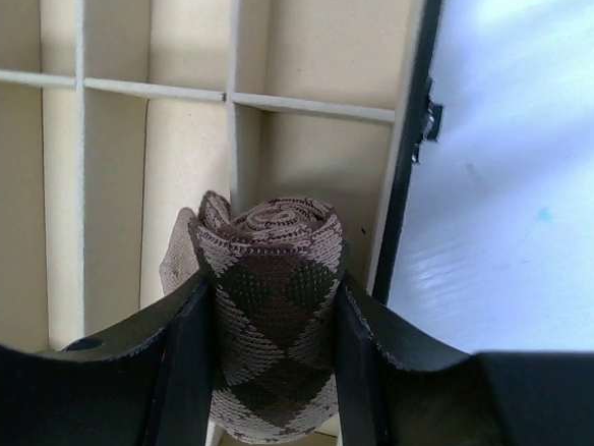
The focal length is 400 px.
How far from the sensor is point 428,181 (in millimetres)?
175

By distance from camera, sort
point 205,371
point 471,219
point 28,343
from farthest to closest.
point 28,343
point 471,219
point 205,371

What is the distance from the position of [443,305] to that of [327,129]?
3.85 inches

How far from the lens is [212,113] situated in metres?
0.18

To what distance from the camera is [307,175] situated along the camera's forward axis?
0.17 metres

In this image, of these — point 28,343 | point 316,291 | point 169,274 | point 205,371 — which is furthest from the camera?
point 28,343

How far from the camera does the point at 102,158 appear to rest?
165 mm

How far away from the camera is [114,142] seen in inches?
6.64

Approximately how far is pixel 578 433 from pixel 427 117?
0.15 meters

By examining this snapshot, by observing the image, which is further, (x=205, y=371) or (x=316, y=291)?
(x=316, y=291)

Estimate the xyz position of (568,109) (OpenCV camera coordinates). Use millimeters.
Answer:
(109, -46, 159)

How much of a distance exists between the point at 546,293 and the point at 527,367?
170 millimetres

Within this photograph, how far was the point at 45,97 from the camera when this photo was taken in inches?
7.57

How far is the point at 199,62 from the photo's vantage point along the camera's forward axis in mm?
172

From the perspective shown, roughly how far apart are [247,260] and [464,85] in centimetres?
12.0

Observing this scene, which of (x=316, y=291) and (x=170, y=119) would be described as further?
(x=170, y=119)

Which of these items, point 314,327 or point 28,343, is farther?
point 28,343

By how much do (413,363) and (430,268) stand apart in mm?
158

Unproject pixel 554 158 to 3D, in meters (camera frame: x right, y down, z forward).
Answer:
(0.107, -0.027, 0.164)

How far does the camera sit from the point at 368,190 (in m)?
0.17

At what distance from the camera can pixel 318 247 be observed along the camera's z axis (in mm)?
112

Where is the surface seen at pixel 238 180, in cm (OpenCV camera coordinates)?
(-2.3, -1.6, 15.6)

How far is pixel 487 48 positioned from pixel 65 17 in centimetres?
18.9
